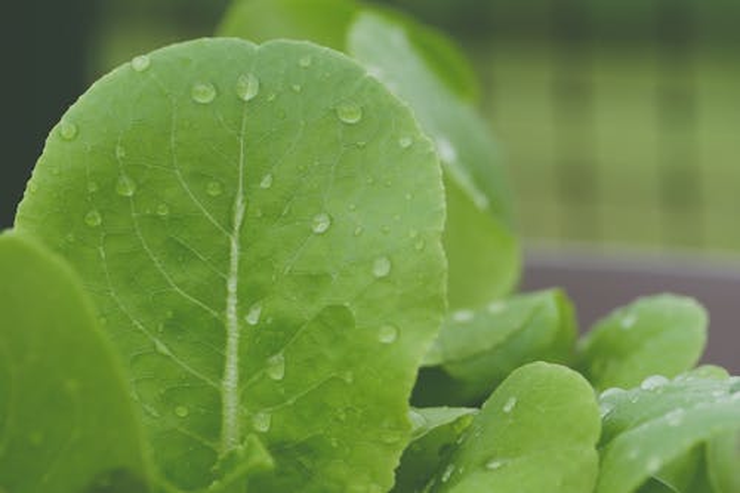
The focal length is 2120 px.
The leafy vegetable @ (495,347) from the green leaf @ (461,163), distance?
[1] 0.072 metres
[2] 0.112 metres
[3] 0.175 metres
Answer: [1] 0.072 metres
